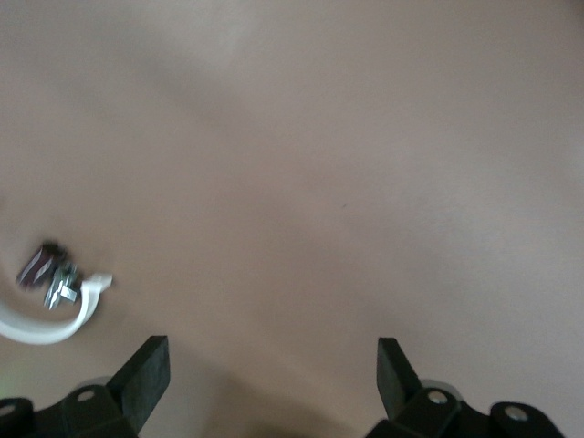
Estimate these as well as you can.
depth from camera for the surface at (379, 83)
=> About 36.1 cm
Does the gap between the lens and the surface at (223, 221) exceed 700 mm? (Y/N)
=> N
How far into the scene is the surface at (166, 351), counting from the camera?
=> About 16.8 cm
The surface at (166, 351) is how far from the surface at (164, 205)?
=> About 27.3 cm
